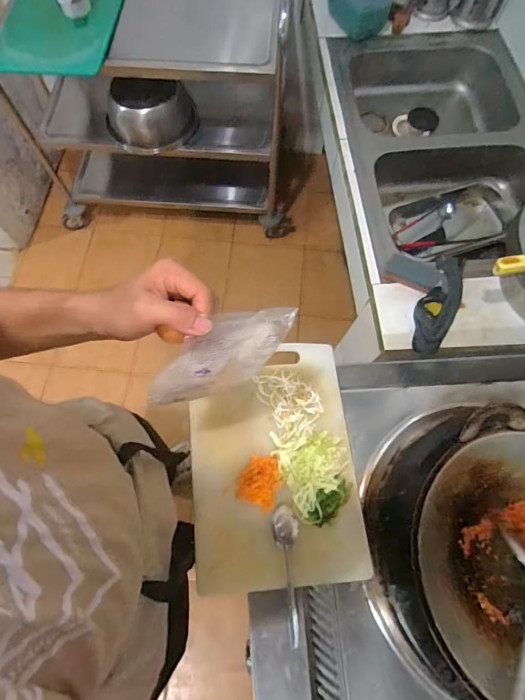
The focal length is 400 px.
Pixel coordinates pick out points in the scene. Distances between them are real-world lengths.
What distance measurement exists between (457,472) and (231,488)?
0.32 metres

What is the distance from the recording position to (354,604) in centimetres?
62.9

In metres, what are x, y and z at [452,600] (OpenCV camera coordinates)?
(0.244, 0.318, 0.577)

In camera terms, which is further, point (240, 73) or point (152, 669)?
point (240, 73)

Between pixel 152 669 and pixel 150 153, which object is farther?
pixel 150 153

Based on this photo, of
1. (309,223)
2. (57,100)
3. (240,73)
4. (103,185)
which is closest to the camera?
(240,73)

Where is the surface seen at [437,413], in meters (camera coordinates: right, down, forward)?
(0.292, 0.101, 0.708)

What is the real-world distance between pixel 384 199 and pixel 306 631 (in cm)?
93.4

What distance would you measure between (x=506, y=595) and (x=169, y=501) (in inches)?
18.73

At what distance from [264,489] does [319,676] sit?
25.1cm

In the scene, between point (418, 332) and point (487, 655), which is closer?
point (487, 655)

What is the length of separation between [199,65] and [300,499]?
97.0 cm

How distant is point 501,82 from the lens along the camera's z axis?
101.0 cm

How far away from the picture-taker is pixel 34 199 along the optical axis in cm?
140.1

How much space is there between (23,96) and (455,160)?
1499 mm

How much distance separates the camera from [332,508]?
60.4 centimetres

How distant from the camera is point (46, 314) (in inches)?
14.22

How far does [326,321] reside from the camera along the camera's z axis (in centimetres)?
155.4

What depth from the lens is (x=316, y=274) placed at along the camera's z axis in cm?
158.3

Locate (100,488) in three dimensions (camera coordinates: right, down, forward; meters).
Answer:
(-0.136, 0.114, 0.347)

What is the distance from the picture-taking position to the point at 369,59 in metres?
1.03

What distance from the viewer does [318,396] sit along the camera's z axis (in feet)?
2.12

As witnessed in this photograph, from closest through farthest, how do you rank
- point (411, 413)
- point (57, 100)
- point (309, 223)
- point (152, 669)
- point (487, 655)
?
point (152, 669) < point (487, 655) < point (411, 413) < point (57, 100) < point (309, 223)
